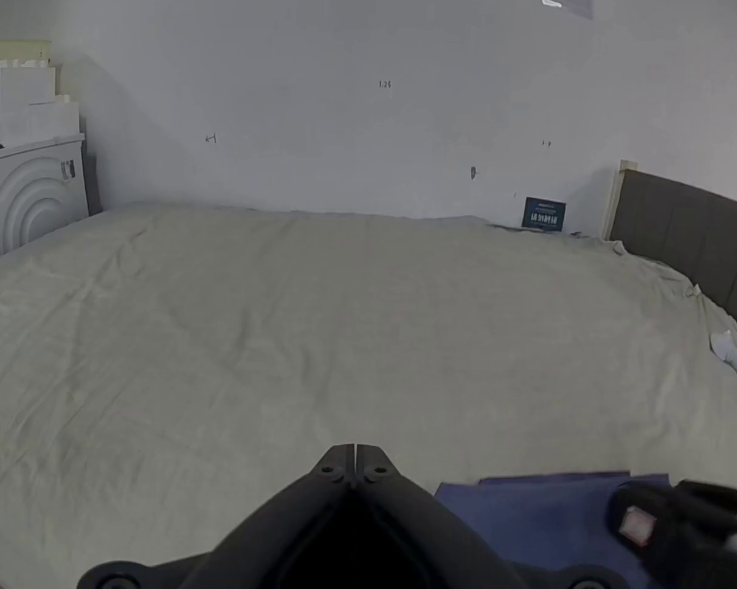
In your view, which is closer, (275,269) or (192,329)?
(192,329)

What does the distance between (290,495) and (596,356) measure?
1.708 feet

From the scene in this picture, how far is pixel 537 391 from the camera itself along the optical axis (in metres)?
0.379

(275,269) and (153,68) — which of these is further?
(153,68)

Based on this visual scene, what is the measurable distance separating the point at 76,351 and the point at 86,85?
147.7 cm

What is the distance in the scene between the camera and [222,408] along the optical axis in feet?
1.054

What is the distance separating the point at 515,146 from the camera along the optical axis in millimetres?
1101

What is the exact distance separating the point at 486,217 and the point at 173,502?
1.250 meters

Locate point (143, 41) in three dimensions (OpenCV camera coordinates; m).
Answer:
(-0.894, -1.032, 0.938)

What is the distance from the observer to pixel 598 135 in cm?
104.4

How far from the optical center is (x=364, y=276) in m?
0.635

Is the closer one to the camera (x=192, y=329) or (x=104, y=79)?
(x=192, y=329)

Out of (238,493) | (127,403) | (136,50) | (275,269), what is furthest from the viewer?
(136,50)

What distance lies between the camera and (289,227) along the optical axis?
36.02 inches

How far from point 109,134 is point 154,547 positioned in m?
1.602

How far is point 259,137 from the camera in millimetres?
1127

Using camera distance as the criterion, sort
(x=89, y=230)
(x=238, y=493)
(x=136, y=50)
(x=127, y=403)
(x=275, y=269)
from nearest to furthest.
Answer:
(x=238, y=493), (x=127, y=403), (x=275, y=269), (x=89, y=230), (x=136, y=50)

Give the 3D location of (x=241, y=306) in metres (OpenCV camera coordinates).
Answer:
(-0.195, 0.017, 0.504)

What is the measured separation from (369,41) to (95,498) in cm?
131.9

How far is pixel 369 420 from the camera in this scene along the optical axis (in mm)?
330

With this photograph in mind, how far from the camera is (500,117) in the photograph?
106.2 cm

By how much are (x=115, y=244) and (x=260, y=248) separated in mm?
408

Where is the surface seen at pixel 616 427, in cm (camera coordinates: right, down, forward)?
(29.9, 15.7, 32.4)
